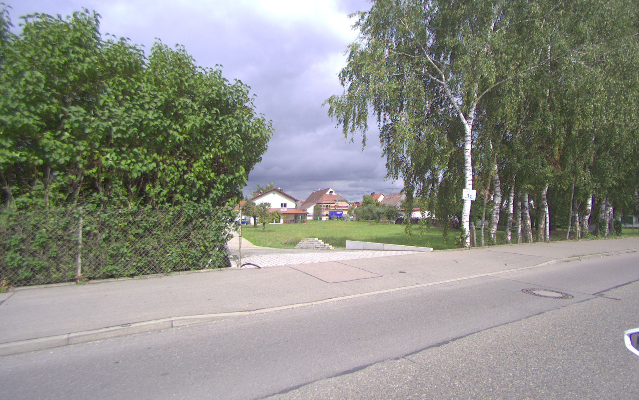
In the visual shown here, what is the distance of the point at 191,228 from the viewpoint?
691 centimetres

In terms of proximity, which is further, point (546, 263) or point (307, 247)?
point (307, 247)

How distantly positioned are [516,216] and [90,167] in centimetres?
1518

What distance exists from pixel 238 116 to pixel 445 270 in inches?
220

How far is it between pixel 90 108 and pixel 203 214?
9.57ft

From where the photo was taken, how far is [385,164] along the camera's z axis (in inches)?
562

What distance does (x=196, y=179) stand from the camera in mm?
6568

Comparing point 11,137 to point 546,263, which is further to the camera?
point 546,263

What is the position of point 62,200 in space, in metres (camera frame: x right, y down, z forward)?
(-4.57, -0.04, 5.77)

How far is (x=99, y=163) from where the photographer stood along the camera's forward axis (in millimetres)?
6974

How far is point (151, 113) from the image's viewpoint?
19.4 ft

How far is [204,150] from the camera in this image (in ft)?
21.2

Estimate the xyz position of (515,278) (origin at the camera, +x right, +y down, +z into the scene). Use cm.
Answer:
(407, 153, 691)

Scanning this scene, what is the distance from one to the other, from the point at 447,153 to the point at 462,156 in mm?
815

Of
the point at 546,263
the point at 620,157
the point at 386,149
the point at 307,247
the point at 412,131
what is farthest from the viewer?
the point at 620,157

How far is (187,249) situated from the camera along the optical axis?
6619 millimetres

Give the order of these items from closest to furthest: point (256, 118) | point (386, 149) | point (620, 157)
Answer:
1. point (256, 118)
2. point (386, 149)
3. point (620, 157)

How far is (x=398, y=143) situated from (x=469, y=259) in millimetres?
5271

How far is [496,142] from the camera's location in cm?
1224

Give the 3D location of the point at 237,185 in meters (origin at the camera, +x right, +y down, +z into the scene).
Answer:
(-1.89, -0.36, 7.30)

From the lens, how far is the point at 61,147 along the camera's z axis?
5.41 meters

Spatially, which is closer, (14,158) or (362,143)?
(14,158)

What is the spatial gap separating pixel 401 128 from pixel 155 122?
9.30 metres
